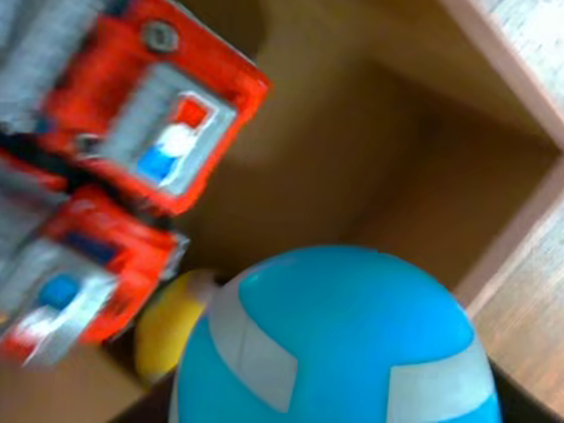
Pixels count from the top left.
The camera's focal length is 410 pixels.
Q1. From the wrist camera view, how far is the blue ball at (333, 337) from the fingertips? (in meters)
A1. 0.030 meters

